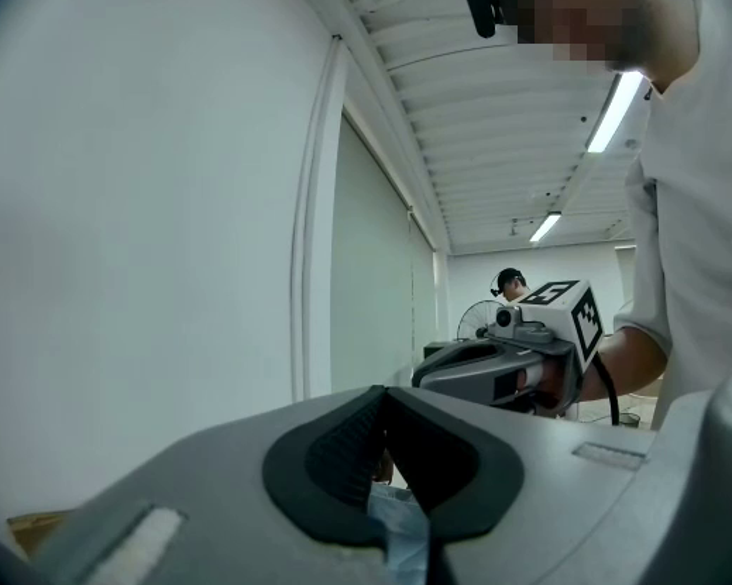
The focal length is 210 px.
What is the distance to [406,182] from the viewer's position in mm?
1957

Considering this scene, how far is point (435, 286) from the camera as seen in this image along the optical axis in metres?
3.839

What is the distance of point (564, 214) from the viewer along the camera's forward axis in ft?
8.462

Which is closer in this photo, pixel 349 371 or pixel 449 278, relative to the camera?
pixel 349 371

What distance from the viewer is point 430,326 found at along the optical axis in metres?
3.230

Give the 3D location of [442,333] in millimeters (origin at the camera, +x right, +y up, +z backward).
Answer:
(1391, -760, -3725)

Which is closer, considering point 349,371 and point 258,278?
point 258,278

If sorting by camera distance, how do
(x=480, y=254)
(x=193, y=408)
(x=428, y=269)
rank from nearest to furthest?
1. (x=193, y=408)
2. (x=428, y=269)
3. (x=480, y=254)

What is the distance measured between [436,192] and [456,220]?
94.2 cm

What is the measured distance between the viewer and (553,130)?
123.0 cm

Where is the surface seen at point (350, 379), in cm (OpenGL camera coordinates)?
(-8.5, -46.6, -108.9)

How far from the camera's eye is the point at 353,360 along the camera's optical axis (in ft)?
3.719

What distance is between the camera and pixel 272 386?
17.61 inches

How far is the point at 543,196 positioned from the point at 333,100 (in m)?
3.115

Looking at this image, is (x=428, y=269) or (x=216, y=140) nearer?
(x=216, y=140)

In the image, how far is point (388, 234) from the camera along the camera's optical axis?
1768mm

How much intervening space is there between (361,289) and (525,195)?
277.3cm

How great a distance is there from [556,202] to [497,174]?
50.64 inches

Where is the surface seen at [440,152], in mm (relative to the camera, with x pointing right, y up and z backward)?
(746, 1422, -1842)

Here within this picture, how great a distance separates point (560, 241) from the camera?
11.201 feet

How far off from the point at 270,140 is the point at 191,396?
0.597 m

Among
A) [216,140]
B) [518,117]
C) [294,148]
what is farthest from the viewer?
[518,117]

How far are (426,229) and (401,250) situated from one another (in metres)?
1.242
